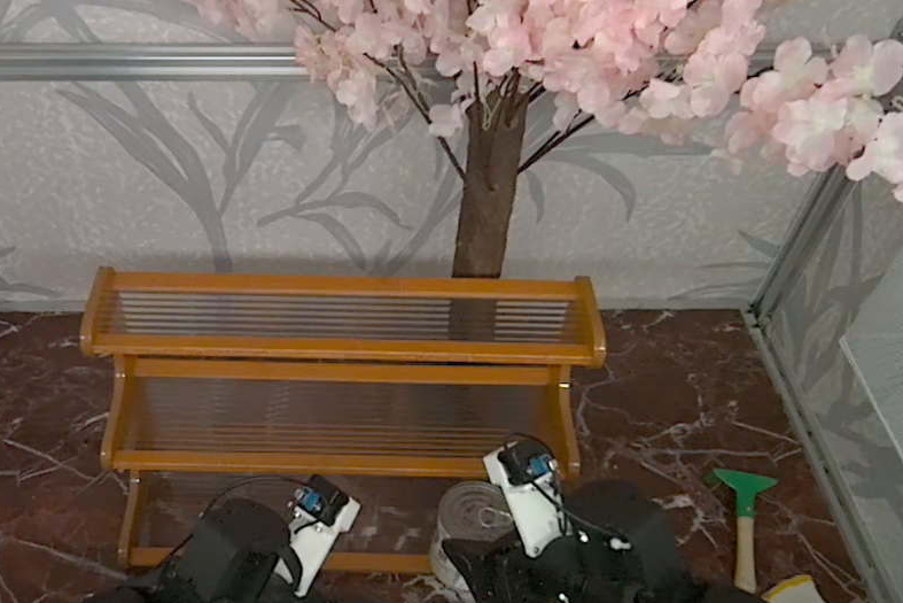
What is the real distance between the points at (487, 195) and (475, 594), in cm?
39.0
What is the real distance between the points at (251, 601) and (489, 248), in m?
0.470
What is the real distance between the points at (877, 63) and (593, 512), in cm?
32.6
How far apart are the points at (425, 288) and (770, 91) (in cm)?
37.5
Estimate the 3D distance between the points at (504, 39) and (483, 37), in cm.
1.6
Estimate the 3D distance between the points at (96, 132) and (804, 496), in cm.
98.5
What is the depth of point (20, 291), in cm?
125.1
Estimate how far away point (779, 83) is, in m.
0.518
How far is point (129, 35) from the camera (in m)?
0.962
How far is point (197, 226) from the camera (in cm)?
116.9
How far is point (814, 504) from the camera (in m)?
1.034
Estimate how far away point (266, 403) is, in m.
1.118
